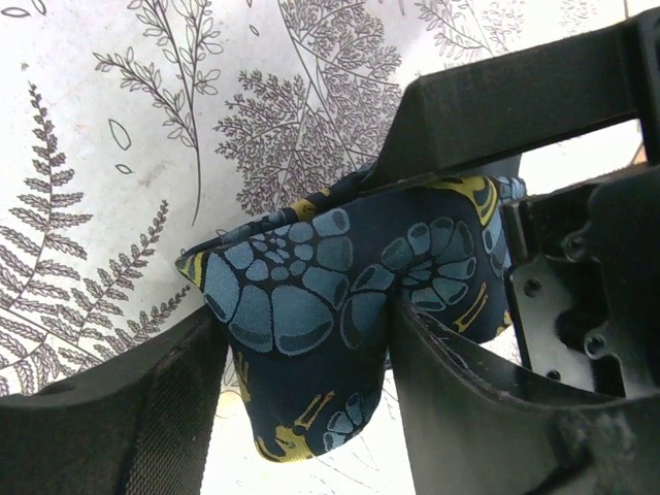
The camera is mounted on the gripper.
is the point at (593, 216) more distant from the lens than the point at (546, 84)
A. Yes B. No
B.
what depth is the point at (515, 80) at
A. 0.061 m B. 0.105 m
B.
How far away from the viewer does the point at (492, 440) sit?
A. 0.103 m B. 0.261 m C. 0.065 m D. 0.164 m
C.
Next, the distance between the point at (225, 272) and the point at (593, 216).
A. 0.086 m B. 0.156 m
A.
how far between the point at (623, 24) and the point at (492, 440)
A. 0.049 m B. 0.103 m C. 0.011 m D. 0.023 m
B.
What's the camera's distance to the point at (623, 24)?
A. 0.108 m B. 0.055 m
A.
